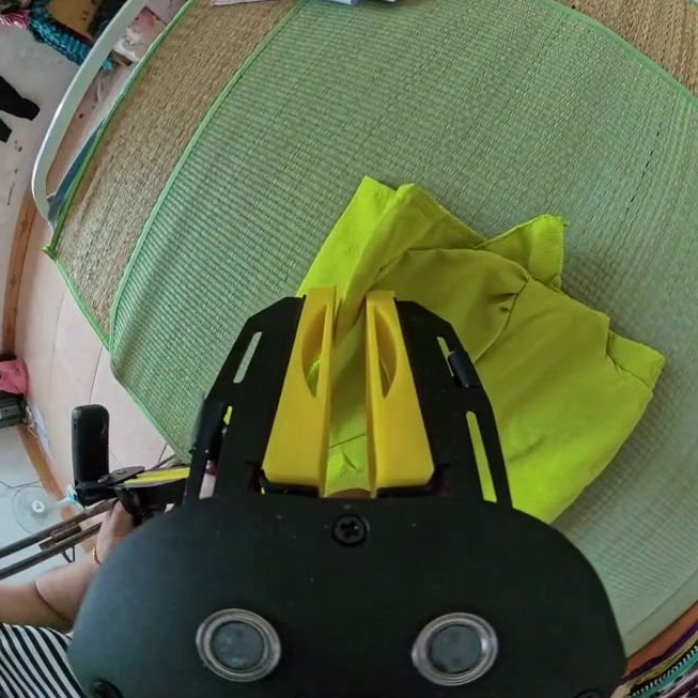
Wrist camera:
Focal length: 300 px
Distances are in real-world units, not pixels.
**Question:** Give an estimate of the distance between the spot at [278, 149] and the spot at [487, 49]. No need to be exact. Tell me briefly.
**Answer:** 36 cm

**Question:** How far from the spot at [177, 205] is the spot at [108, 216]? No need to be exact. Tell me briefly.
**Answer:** It comes to 25 cm.

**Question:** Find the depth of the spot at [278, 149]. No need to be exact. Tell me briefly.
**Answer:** I'd estimate 38 cm.

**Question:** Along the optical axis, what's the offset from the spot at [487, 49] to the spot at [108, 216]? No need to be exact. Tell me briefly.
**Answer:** The spot at [108, 216] sits 23 cm further back.

